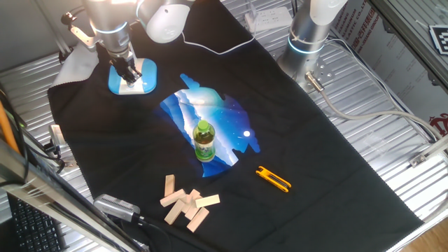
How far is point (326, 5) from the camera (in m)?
0.899
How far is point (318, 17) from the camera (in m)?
0.945
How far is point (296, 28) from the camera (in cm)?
103.1
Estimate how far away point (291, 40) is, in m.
1.085
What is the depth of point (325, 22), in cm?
96.9
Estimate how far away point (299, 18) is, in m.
0.998
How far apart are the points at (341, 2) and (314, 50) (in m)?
0.196
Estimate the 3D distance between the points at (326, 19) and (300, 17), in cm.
7.9
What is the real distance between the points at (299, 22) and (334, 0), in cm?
13.3
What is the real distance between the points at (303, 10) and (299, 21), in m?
0.042
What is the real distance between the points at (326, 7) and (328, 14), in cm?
3.6
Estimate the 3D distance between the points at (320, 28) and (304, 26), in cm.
4.7
